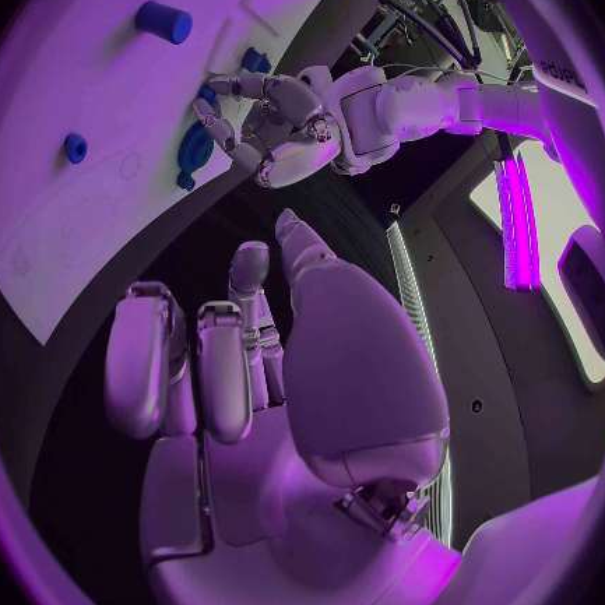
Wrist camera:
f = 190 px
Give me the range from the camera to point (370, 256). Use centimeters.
About 200.2 cm.
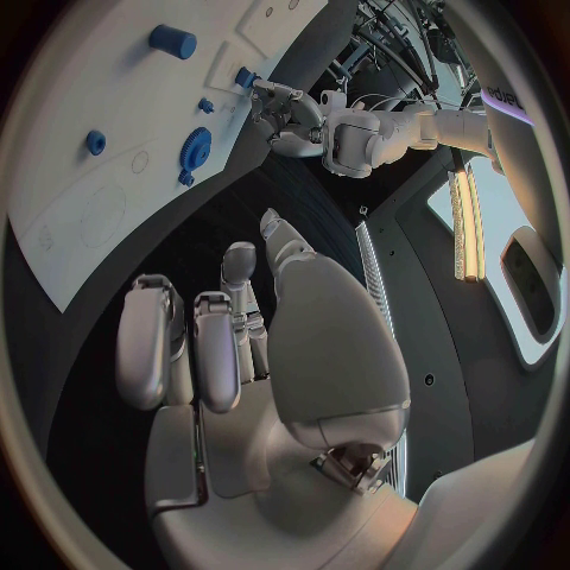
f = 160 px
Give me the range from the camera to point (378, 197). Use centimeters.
About 249.8 cm.
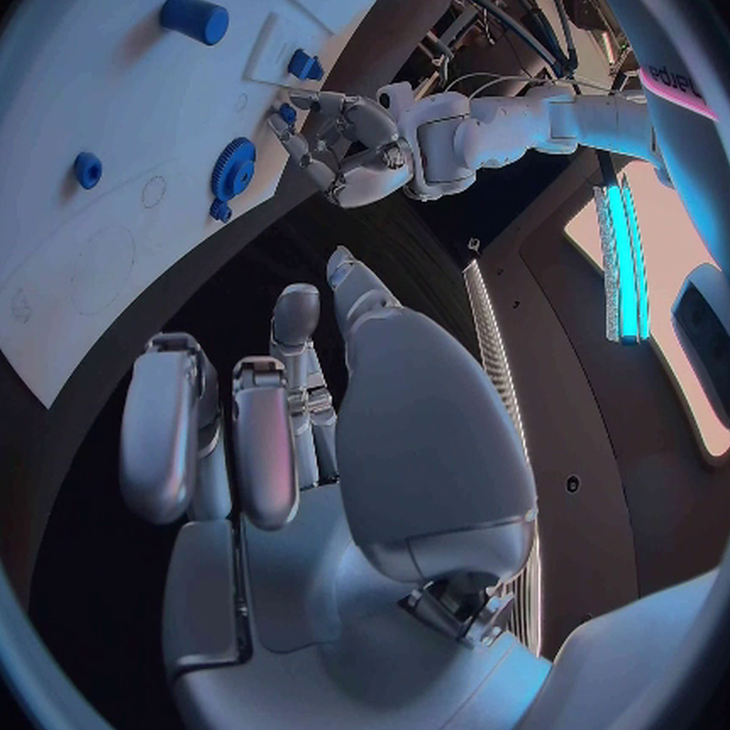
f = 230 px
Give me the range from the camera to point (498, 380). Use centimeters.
About 179.0 cm.
